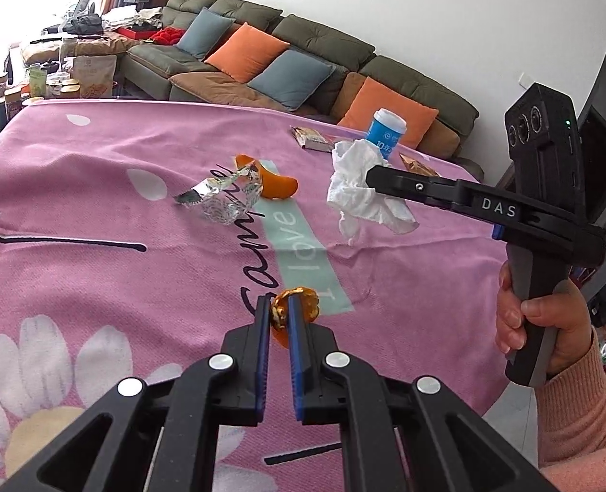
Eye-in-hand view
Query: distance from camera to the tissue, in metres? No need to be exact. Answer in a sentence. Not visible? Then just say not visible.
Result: I'd say 0.18 meters.
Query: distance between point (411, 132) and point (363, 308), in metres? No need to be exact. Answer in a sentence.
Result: It's about 1.25 meters.
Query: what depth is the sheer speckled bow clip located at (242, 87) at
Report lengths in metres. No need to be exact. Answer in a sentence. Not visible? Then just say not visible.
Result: not visible
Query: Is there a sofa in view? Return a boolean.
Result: True
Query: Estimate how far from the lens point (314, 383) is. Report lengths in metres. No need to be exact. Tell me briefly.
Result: About 0.08 meters from the camera.
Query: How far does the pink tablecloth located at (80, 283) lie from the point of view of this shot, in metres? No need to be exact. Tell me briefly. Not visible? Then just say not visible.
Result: Depth: 0.13 meters.
